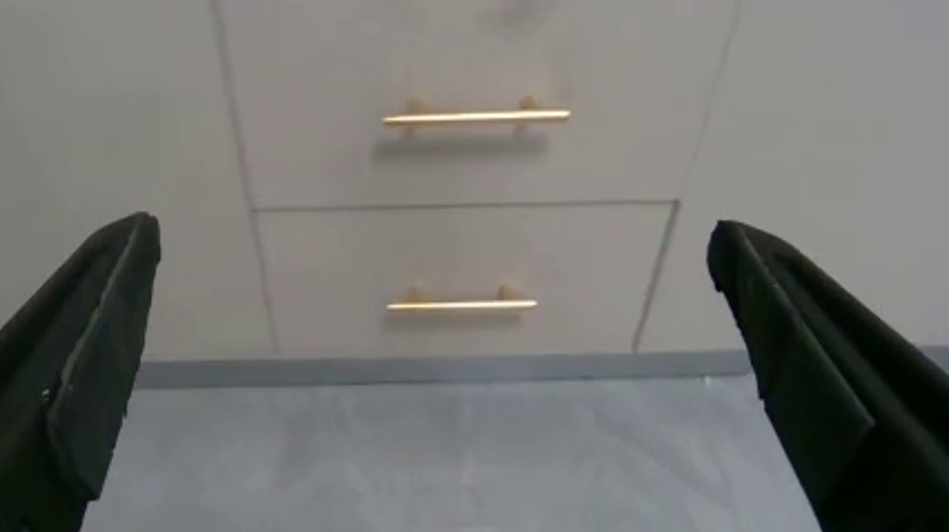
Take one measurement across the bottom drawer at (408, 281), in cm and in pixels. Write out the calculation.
Real size ~ 36.8 cm
Edge pixels: (269, 284), (650, 278)
Size in pixels = sqrt((650 - 269)**2 + (284 - 278)**2) = 381 px
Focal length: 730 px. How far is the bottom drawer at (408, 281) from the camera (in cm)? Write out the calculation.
Depth = focal length * real size / size in pixels = 730 * 36.8 / 381 = 70.5 cm
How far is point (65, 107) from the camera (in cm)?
56.6
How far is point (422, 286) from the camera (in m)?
0.712
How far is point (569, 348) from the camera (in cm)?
78.5
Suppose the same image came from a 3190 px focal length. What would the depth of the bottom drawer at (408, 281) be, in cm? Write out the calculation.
Depth = focal length * real size / size in pixels = 3190 * 36.8 / 381 = 308.1 cm
